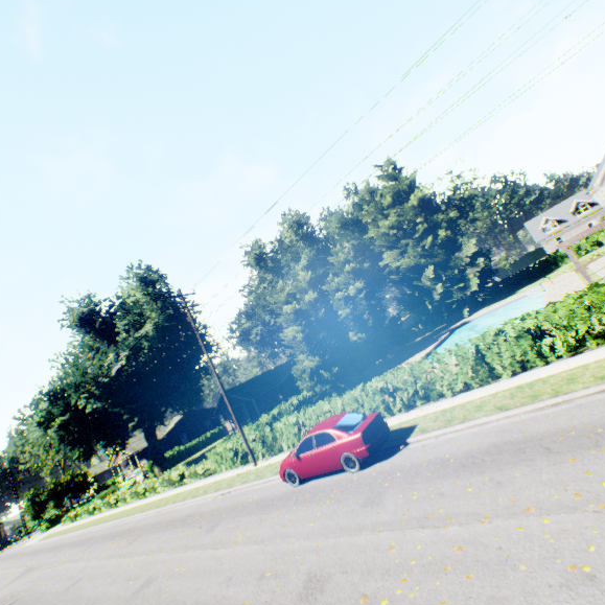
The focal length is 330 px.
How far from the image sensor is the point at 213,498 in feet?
59.4

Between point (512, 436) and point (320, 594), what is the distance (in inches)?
221

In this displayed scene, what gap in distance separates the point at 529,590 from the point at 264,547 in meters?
7.17

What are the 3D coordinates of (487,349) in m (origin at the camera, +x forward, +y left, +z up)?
(12.38, -6.91, -1.73)

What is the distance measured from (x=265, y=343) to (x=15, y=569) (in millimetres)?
35257

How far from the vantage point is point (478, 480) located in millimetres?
7235

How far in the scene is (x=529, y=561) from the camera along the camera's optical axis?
4741mm

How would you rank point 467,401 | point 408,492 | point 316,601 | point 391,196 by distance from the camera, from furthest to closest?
point 391,196 → point 467,401 → point 408,492 → point 316,601

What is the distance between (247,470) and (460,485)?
15.5 metres

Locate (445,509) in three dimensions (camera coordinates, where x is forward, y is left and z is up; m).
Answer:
(6.86, -2.91, -4.18)

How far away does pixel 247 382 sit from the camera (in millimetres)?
43314

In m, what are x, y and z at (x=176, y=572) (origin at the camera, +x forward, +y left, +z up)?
(11.10, 4.03, -8.59)

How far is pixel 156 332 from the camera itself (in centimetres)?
3852

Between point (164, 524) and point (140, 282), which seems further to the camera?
point (140, 282)

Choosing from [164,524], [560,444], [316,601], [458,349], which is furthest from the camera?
[164,524]

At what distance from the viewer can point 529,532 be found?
521 centimetres

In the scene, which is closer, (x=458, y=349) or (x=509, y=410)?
(x=509, y=410)

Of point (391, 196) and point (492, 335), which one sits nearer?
point (492, 335)

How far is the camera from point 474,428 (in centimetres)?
978

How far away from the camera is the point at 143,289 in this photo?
38514 millimetres

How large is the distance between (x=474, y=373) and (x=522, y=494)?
278 inches

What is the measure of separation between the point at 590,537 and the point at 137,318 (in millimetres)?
37901

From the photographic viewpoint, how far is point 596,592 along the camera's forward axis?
3899 millimetres
